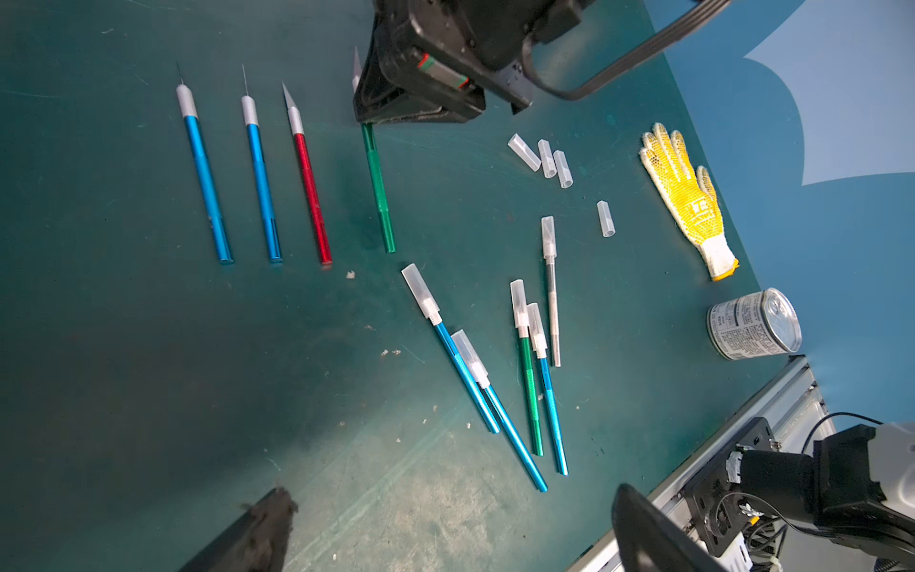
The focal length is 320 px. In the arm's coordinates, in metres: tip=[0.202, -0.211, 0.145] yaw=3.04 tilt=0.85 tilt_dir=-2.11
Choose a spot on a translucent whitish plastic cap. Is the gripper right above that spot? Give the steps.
Translucent whitish plastic cap: at (411, 272)
Going straight down, the gripper lands at: (365, 440)
Gap right in the picture ≈ 0.026 m
Gap up in the picture ≈ 0.112 m
Picture right, in the arm's axes = (cos(yaw), sin(yaw)) = (cos(3.04), sin(3.04)) = (-0.995, 0.101)
Picture up, in the arm's axes = (-sin(yaw), cos(yaw)) = (-0.101, -0.995)
Move = gap right × picture right + gap up × picture up = 0.026 × (-0.995, 0.101) + 0.112 × (-0.101, -0.995) = (-0.037, -0.109) m
Goal = tip + move = (0.202, -0.211) + (-0.037, -0.109) = (0.165, -0.320) m
Length of the move = √((-0.037)² + (-0.109)²) = 0.115 m
Lined up (within 0.02 m)? 0.115 ≥ 0.02, so no
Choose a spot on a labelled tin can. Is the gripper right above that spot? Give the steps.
Labelled tin can: at (754, 326)
Going straight down, the gripper lands at: (365, 440)
Gap right in the picture ≈ 0.430 m
Gap up in the picture ≈ 0.099 m
Picture right, in the arm's axes = (cos(yaw), sin(yaw)) = (cos(3.04), sin(3.04)) = (-0.995, 0.101)
Picture up, in the arm's axes = (-sin(yaw), cos(yaw)) = (-0.101, -0.995)
Move = gap right × picture right + gap up × picture up = 0.430 × (-0.995, 0.101) + 0.099 × (-0.101, -0.995) = (-0.438, -0.055) m
Goal = tip + move = (0.202, -0.211) + (-0.438, -0.055) = (-0.236, -0.266) m
Length of the move = √((-0.438)² + (-0.055)²) = 0.441 m
Lined up (within 0.02 m)? 0.441 ≥ 0.02, so no
